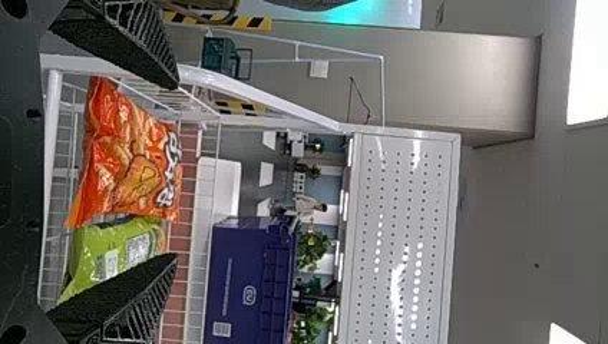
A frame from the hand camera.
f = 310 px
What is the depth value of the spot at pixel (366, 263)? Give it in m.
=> 0.55
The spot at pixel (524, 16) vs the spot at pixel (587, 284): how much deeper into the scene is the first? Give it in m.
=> 0.83
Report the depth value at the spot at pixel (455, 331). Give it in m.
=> 2.94
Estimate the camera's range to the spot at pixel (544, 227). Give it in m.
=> 2.01
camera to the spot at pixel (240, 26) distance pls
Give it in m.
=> 2.19
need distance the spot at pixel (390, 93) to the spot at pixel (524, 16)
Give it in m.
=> 1.39
